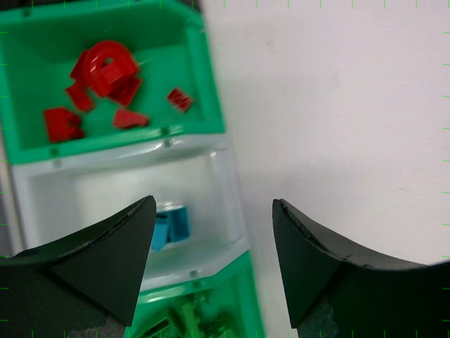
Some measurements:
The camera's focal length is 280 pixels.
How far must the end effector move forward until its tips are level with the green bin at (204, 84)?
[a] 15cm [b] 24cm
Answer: a
